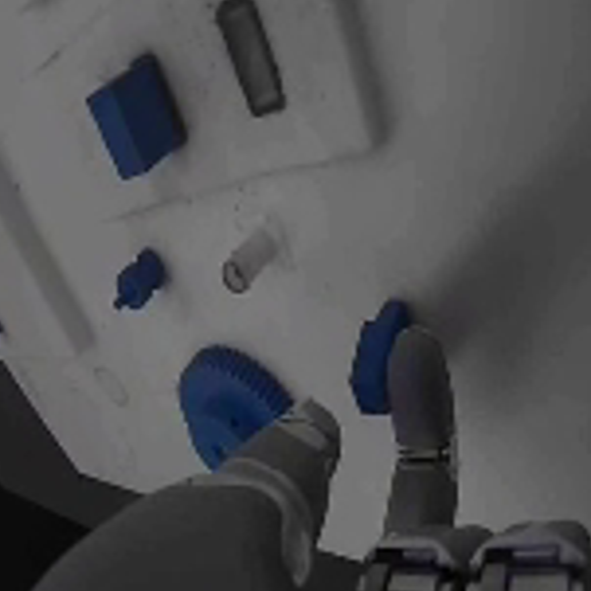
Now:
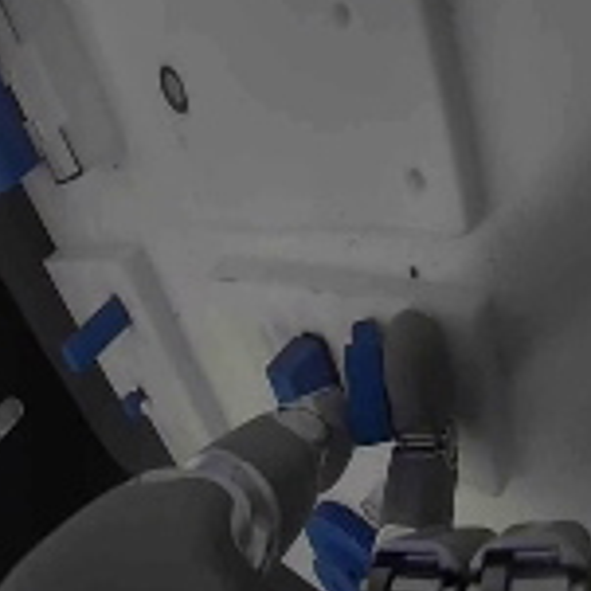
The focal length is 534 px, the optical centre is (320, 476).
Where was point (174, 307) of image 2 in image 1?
[13, 175]
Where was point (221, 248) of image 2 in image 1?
[48, 45]
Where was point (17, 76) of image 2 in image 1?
out of view
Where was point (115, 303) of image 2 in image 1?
out of view
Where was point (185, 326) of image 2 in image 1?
[27, 199]
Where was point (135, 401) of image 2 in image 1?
out of view
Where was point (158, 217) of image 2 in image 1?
out of view
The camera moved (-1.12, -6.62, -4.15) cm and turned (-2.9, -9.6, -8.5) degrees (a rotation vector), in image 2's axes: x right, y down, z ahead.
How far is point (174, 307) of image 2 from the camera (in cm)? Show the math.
In image 1: (13, 175)
Lens distortion: too large to triangulate
Depth by eye ≈ 25.6 cm
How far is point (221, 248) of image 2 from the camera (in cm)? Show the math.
In image 1: (48, 45)
Lens distortion: too large to triangulate
Depth by eye ≈ 19.1 cm
